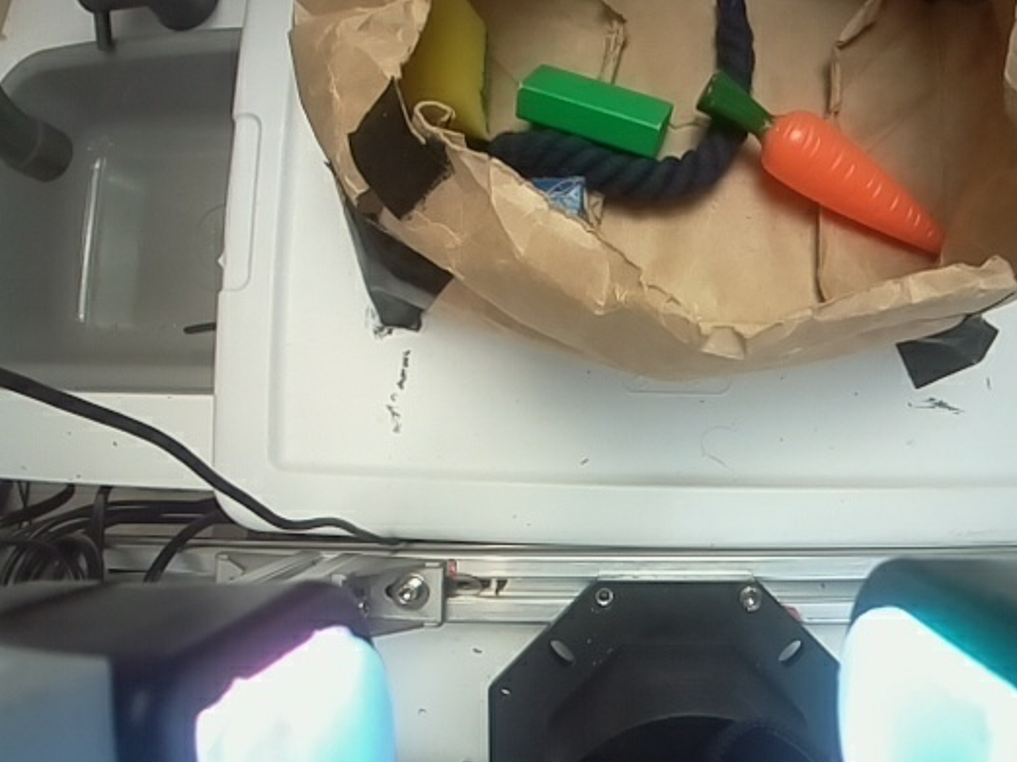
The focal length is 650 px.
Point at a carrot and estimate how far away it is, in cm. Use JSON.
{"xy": [809, 155], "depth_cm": 25.6}
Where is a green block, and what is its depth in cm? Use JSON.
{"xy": [623, 120], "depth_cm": 25.5}
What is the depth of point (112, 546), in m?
0.300
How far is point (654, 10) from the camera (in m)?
0.289
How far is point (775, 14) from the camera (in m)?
0.287
